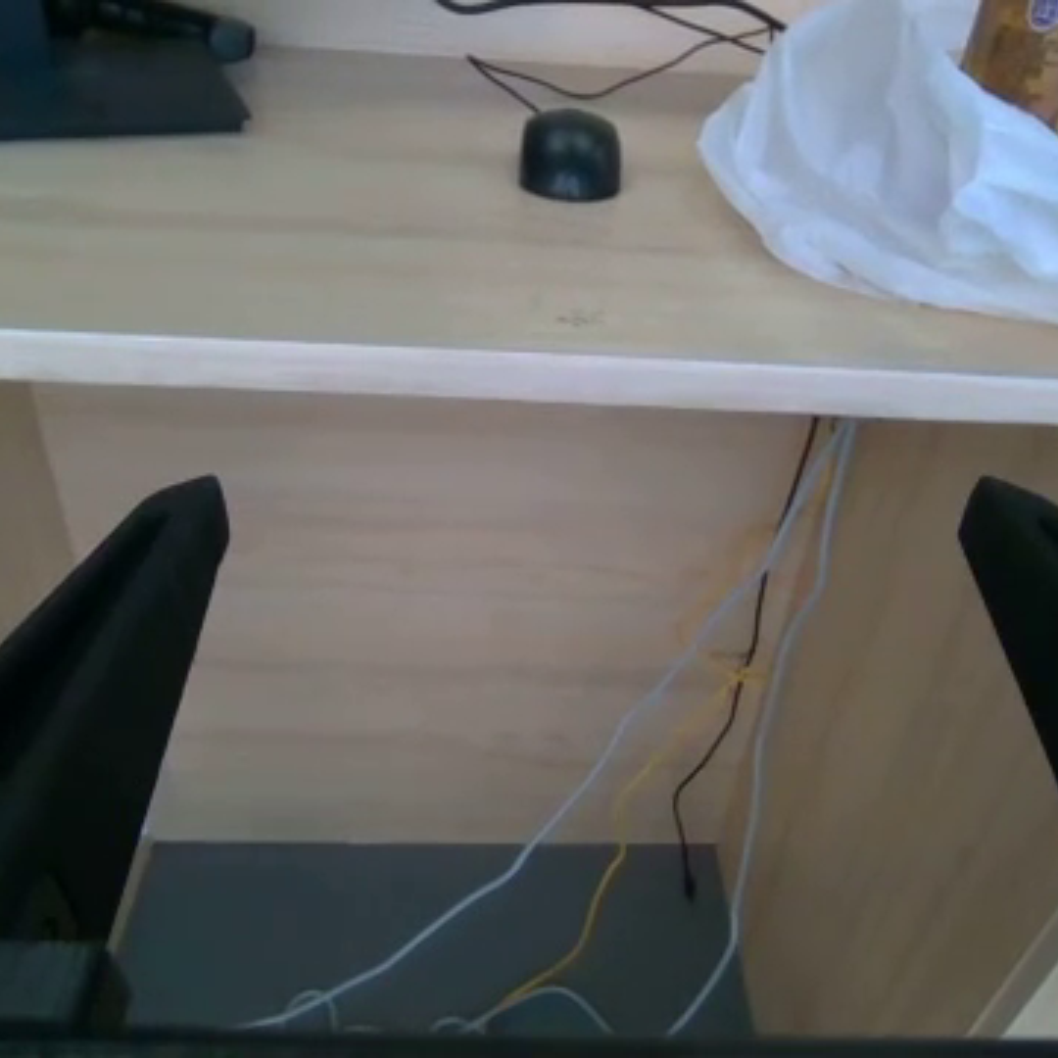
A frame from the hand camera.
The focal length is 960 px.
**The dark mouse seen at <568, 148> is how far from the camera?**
0.45 meters

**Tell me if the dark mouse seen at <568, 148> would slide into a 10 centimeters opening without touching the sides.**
yep

